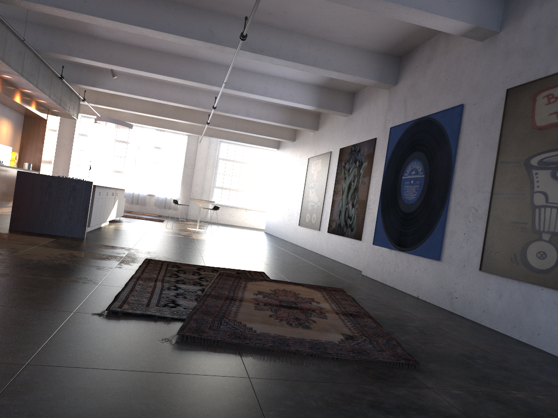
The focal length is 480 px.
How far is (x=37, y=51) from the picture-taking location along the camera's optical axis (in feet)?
32.7

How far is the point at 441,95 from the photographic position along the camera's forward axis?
7.03 metres

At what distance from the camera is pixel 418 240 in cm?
706

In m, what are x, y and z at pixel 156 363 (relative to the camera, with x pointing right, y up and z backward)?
(-0.78, -0.79, -2.62)

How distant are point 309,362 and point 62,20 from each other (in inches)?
360

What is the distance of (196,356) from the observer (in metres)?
2.84

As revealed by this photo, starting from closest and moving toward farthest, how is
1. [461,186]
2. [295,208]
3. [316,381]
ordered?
1. [316,381]
2. [461,186]
3. [295,208]

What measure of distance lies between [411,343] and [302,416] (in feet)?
6.48

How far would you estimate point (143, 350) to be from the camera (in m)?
2.81

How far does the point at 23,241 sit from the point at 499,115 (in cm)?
636

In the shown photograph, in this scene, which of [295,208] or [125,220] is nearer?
[125,220]

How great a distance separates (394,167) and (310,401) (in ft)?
20.6

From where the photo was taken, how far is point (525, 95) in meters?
5.22

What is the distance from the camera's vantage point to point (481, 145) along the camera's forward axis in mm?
5887

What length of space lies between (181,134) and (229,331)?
1937 centimetres

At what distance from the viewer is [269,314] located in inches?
163

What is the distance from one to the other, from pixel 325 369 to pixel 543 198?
10.1 feet

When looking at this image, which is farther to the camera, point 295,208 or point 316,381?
point 295,208

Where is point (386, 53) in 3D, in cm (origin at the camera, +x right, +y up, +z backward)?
(153, 294, -854)

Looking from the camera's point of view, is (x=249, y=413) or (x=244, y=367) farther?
(x=244, y=367)

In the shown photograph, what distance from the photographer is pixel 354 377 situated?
2.89m

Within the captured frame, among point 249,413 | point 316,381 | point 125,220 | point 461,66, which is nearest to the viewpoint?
point 249,413

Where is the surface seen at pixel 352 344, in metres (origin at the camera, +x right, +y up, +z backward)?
(0.39, -0.92, -3.55)
